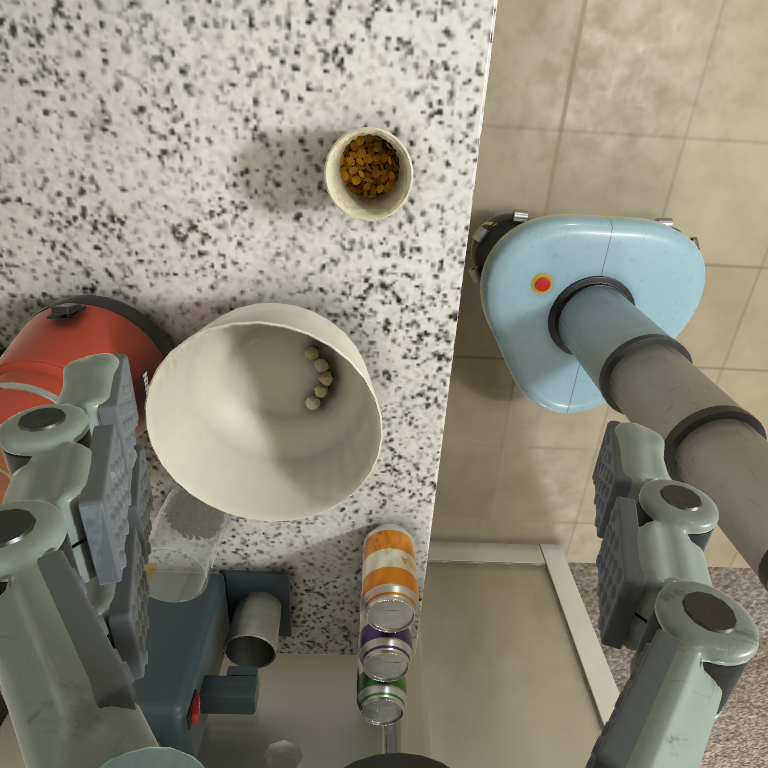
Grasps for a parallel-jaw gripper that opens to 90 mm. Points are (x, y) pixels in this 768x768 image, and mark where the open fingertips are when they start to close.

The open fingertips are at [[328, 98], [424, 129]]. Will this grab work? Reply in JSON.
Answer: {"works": false, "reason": "slips"}

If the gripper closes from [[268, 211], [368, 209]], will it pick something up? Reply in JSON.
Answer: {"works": false, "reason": "finger_hits_object"}

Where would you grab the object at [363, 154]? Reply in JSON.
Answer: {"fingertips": [[320, 159], [418, 170]]}

